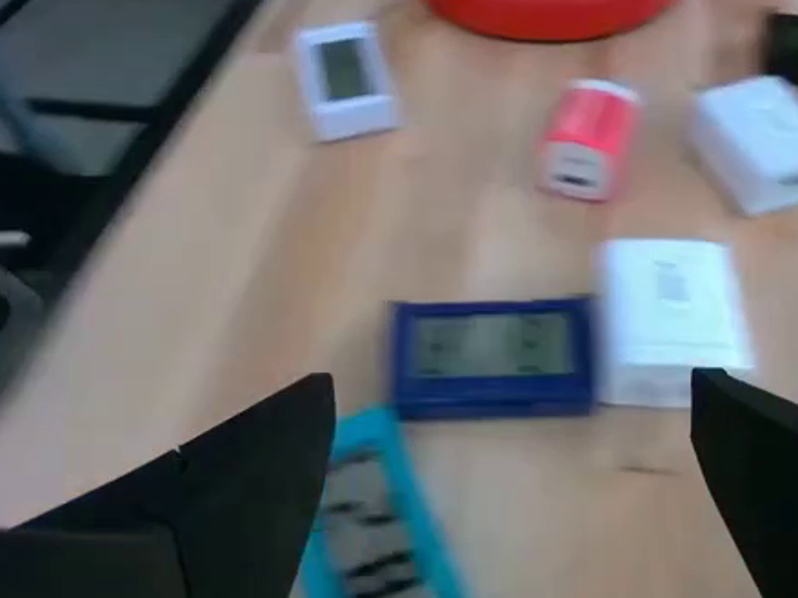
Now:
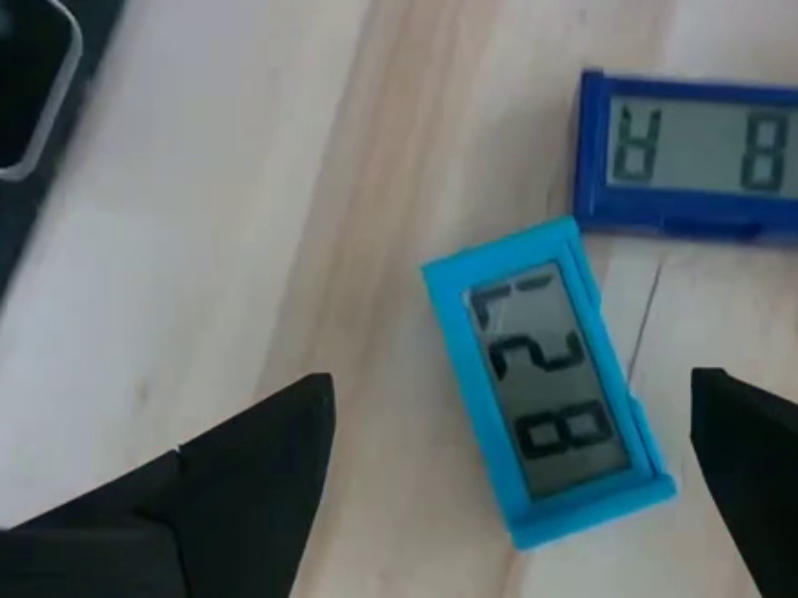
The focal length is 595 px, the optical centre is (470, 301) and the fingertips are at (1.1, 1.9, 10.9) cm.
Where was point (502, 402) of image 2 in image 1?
[332, 555]
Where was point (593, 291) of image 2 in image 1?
[407, 459]
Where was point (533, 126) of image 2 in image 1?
[369, 345]
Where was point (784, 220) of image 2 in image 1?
[552, 389]
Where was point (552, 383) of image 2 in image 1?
[375, 537]
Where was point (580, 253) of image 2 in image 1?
[397, 430]
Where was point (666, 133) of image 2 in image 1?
[459, 339]
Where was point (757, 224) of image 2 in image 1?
[533, 395]
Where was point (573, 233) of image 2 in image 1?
[393, 418]
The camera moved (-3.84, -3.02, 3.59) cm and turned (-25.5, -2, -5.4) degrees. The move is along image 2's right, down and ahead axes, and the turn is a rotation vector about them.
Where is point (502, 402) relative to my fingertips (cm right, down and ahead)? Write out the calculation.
In image 1: (332, 555)
Lens distortion: small
Without the rotation = (332, 555) rotated by (25.5, 2, 5.4) degrees = (354, 264)
Disparity in x = 354 - 502 = -148 px
Pixels from centre = 354 - 470 = -116 px
Depth = (focal length × move right - pixels from centre × move ahead) / disparity = (595 × (-3.84) - (-116) × 3.59) / (-148) = (-2284.8 - (-416.44)) / (-148) = -1868.36 / (-148) = 12.6 cm
Right of the camera = (x - centre x) × depth / focal length = (502 - 470) × 12.6 / 595 = 0.7 cm
Down from the camera = (y - centre y) × depth / focal length = (402 - 301) × 12.6 / 595 = 2.1 cm
Offset = (right, down, depth) - fingertips = (0.7, 2.1, 12.6) - (1.1, 1.9, 10.9) = (-0.4, 0.2, 1.7) cm
Is that point where the fingertips would close? maybe
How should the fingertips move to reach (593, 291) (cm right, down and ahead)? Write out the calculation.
In image 1: (407, 459)
Lens distortion: small
Without the rotation = (407, 459) rotated by (25.5, 2, 5.4) degrees = (427, 184)
Disparity in x = 427 - 593 = -166 px
Pixels from centre = 427 - 470 = -43 px
Depth = (focal length × move right - pixels from centre × move ahead) / disparity = (595 × (-3.84) - (-43) × 3.59) / (-166) = (-2284.8 - (-154.37)) / (-166) = -2130.43 / (-166) = 12.8 cm
Right of the camera = (x - centre x) × depth / focal length = (593 - 470) × 12.8 / 595 = 2.6 cm
Down from the camera = (y - centre y) × depth / focal length = (291 - 301) × 12.8 / 595 = -0.2 cm
Offset = (right, down, depth) - fingertips = (2.6, -0.2, 12.8) - (1.1, 1.9, 10.9) = (1.5, -2.1, 1.9) cm
Is that point where the fingertips would close? no
